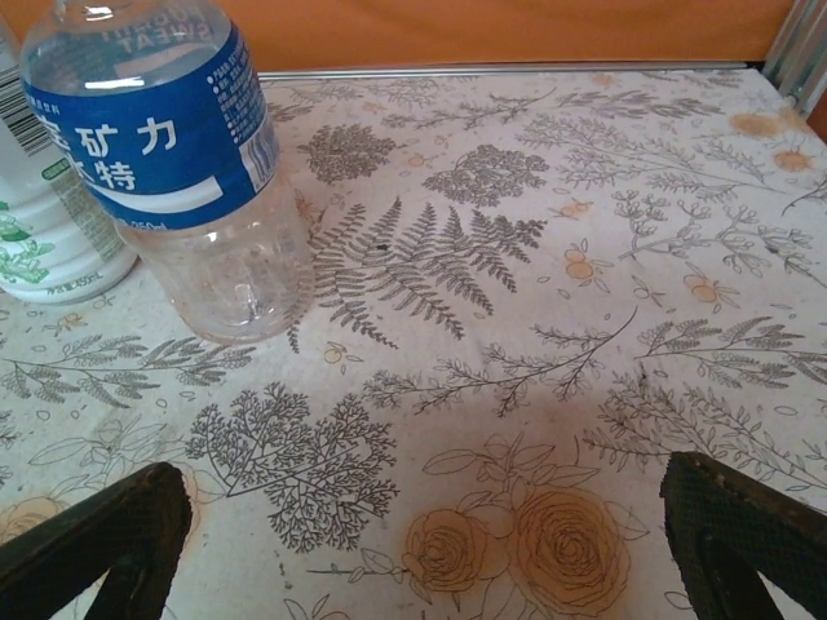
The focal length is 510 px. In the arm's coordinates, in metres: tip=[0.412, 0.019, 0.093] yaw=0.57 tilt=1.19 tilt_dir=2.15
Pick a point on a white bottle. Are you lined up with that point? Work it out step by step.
White bottle: pixel (39, 220)
Spot straight below the gripper: (431, 590)
Gap right in the image ≈ -0.155 m
Gap up in the image ≈ 0.123 m
Image right, in the arm's axes = (cos(yaw), sin(yaw)) = (cos(0.57), sin(0.57)) = (0.842, 0.540)
Image up, in the arm's axes = (-sin(yaw), cos(yaw)) = (-0.540, 0.842)
Move = gap right · image right + gap up · image up = -0.155 · (0.842, 0.540) + 0.123 · (-0.540, 0.842) = (-0.197, 0.020) m
New position = tip + move = (0.412, 0.019) + (-0.197, 0.020) = (0.215, 0.039) m
Distance to move = √((-0.197)² + 0.020²) = 0.198 m
Lined up (within 0.02 m)? 0.198 ≥ 0.02, so no
